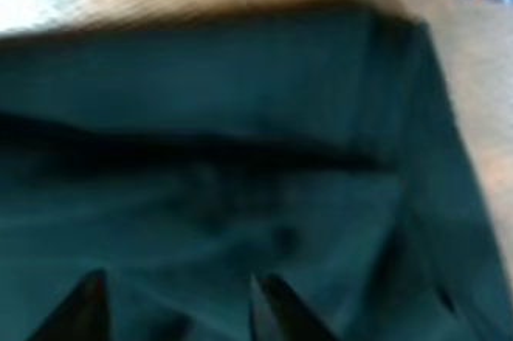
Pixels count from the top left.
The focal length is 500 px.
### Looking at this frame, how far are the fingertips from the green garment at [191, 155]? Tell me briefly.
The distance from the fingertips to the green garment at [191, 155] is 5.3cm.

